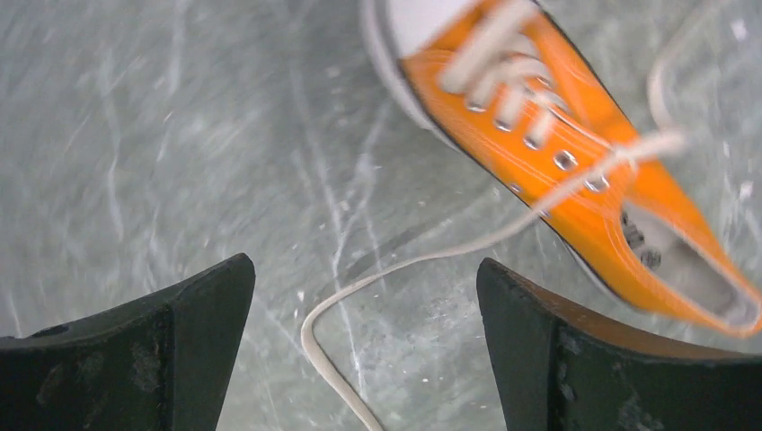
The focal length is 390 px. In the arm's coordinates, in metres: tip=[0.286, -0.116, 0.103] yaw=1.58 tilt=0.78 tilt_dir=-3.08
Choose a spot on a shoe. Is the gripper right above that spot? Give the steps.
Shoe: pixel (575, 153)
Where the gripper would land: (380, 227)
Error right in the image ≈ 0.095 m
Error up in the image ≈ 0.045 m
Image right, in the arm's axes = (cos(yaw), sin(yaw)) = (cos(1.58), sin(1.58)) = (-0.009, 1.000)
Image up, in the arm's axes = (-sin(yaw), cos(yaw)) = (-1.000, -0.009)
Move = error right * image right + error up * image up = 0.095 * (-0.009, 1.000) + 0.045 * (-1.000, -0.009) = (-0.046, 0.095) m
Goal = tip + move = (0.286, -0.116) + (-0.046, 0.095) = (0.240, -0.021) m
Length of the move = sqrt((-0.046)^2 + 0.095^2) = 0.106 m
Lined up (within 0.02 m)? 0.106 >= 0.02, so no
